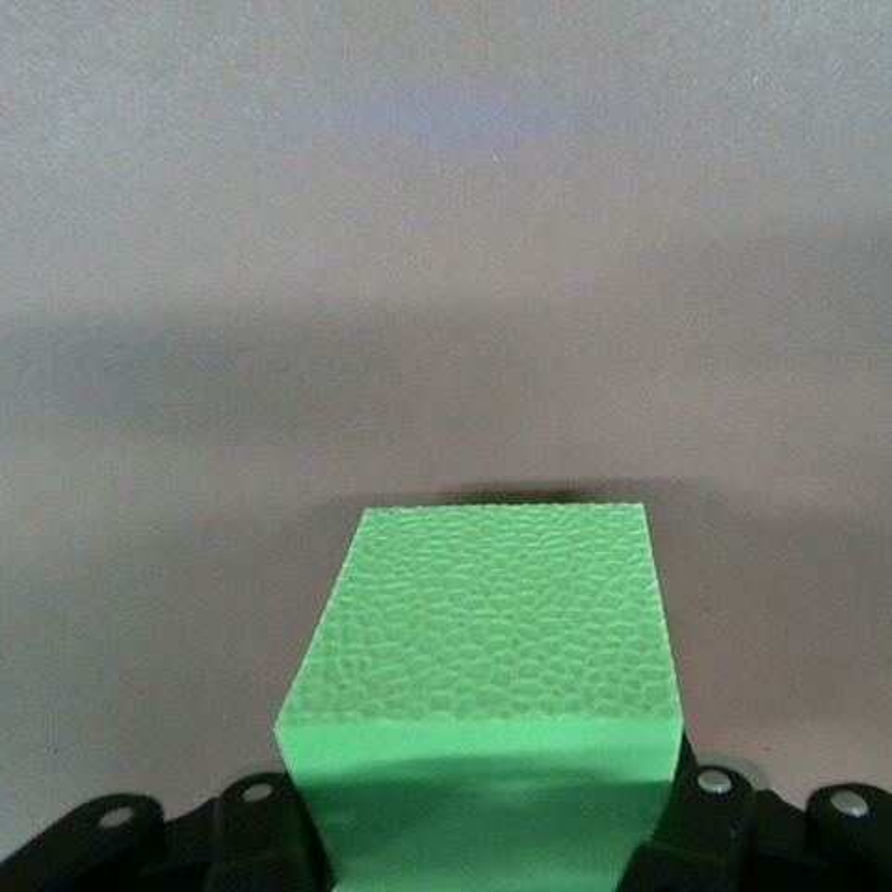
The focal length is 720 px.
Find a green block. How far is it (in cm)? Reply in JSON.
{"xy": [482, 716], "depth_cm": 10.2}
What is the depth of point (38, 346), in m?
0.171
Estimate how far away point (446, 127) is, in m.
0.153
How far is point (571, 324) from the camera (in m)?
0.168
